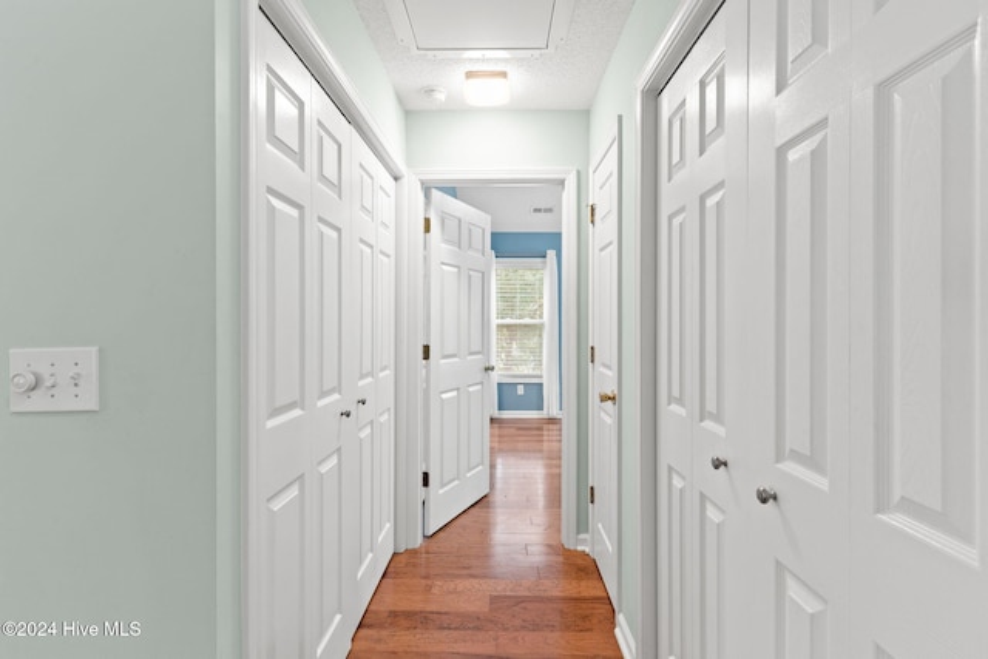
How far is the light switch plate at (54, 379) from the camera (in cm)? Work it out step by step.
Opposite edges: (9, 379), (99, 379)
Physical size ≈ 17.6 cm
Apparent size = 99 - 9 = 90 px
Focal length ≈ 560 px
Depth = focal length * physical size / apparent size = 560 * 17.6 / 90 = 109.5 cm
